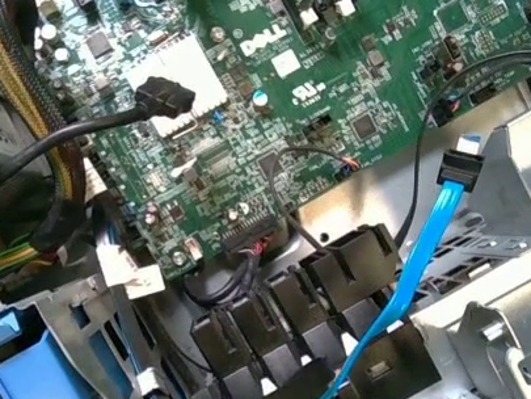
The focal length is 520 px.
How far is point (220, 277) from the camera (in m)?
0.318
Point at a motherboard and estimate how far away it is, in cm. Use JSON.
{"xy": [323, 46], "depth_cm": 29.6}
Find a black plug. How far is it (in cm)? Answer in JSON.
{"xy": [160, 97], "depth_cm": 23.7}
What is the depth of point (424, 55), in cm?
29.8
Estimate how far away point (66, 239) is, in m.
0.244
